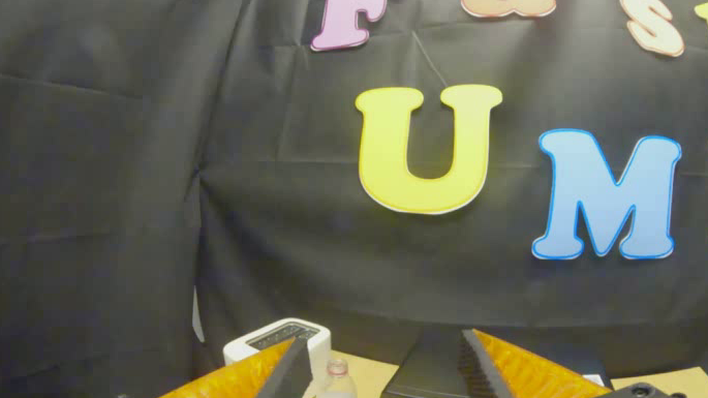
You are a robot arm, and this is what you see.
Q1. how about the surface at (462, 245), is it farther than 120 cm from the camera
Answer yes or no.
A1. No.

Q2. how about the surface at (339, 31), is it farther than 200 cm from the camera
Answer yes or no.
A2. No.

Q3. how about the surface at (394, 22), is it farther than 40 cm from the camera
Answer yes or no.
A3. Yes.

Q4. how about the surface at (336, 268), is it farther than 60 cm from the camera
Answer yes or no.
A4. Yes.

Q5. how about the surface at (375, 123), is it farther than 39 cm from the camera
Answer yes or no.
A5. Yes.

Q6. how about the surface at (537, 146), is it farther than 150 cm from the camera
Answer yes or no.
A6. No.

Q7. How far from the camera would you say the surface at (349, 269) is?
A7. 80.1 cm.

